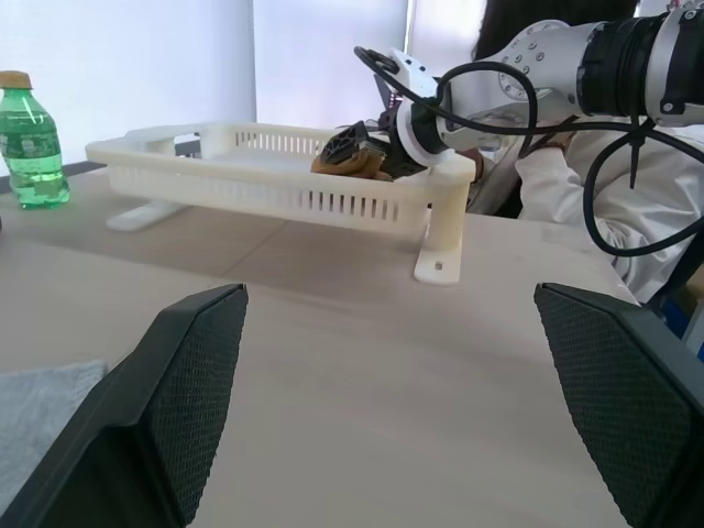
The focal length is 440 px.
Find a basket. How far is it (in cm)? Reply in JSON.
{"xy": [253, 171], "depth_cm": 36.8}
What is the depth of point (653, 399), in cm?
6.4
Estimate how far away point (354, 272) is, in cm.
42.8
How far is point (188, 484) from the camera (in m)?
0.07
